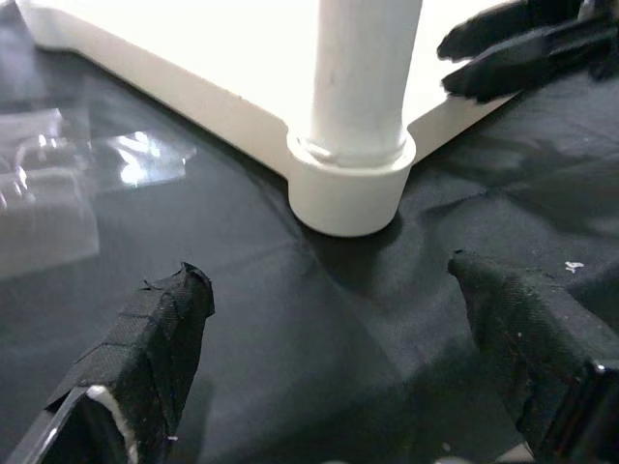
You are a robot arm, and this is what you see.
camera distance: pixel (x=329, y=201) less than pixel (x=231, y=195)? Yep.
How much further from the camera does pixel (x=162, y=75) appear to be than pixel (x=229, y=340)? About 4.3 inches.
Depth of pixel (x=524, y=182) from the viewer? About 9.1 inches.
camera to pixel (x=61, y=146) distance pls About 8.8 inches.
